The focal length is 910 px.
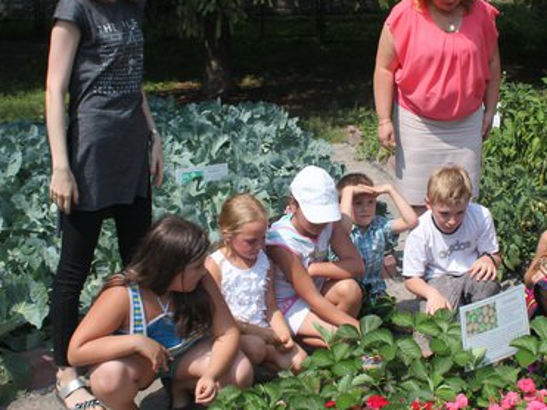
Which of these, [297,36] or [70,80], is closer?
[70,80]

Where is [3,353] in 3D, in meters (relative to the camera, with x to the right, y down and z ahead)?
(-1.14, 0.63, 3.93)

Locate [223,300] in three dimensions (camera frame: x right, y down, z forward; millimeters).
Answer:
(-192, 366, 3519)

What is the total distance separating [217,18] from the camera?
9.80 metres

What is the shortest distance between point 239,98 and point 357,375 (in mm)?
9100

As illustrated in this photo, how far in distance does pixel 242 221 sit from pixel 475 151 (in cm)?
159

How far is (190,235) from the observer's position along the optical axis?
3.32 meters

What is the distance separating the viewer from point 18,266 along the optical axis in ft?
14.3

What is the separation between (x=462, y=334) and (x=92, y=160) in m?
1.53

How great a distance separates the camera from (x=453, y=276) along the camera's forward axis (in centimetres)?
425

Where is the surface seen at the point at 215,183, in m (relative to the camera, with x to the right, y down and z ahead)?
(-0.33, -0.12, 5.26)

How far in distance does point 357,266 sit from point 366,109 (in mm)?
6179

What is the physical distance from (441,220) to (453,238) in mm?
150

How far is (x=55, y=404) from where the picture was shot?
383 cm

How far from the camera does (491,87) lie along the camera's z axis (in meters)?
4.64

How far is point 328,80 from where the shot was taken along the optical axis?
13.7 metres

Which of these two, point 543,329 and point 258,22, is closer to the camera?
point 543,329

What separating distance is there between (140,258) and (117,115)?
22.3 inches

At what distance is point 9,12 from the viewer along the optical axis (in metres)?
24.0

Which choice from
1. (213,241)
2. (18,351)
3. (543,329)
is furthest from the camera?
(213,241)

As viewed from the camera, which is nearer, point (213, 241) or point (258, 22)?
point (213, 241)

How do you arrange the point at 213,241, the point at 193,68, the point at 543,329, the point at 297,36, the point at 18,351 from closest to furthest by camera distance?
the point at 543,329 → the point at 18,351 → the point at 213,241 → the point at 193,68 → the point at 297,36

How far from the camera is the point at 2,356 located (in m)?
3.89
